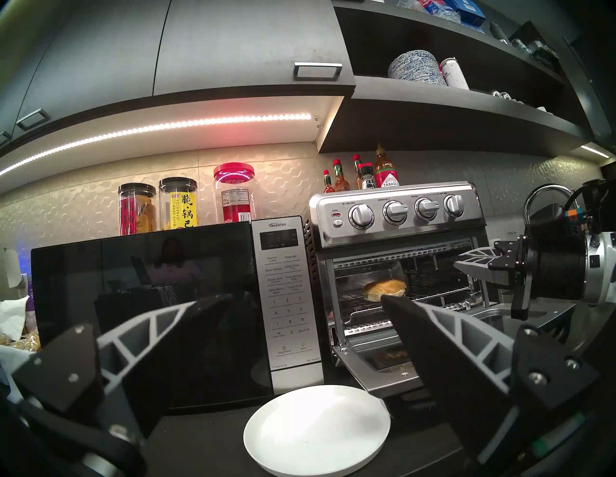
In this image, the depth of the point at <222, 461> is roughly 226 mm.
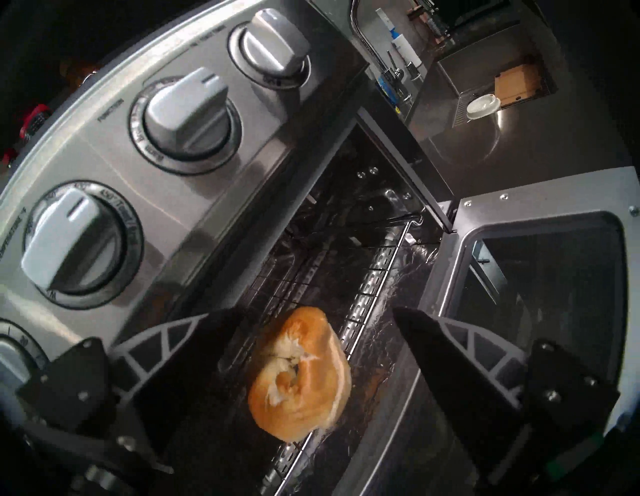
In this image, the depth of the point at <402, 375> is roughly 193 mm.
